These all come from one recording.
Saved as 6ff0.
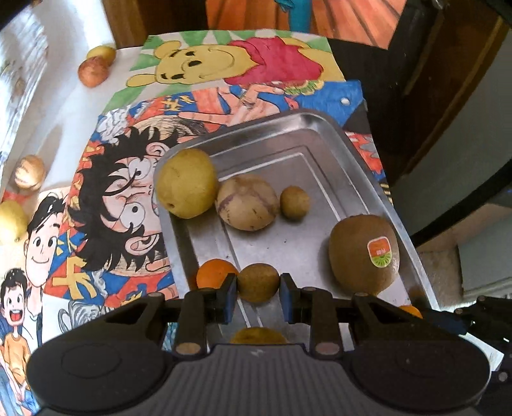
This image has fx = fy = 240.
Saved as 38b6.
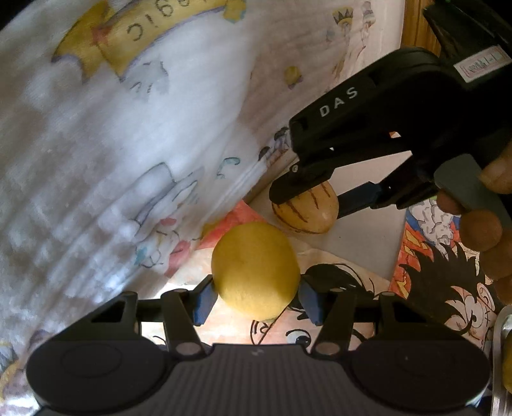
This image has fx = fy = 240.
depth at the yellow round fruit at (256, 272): 11.9 cm.
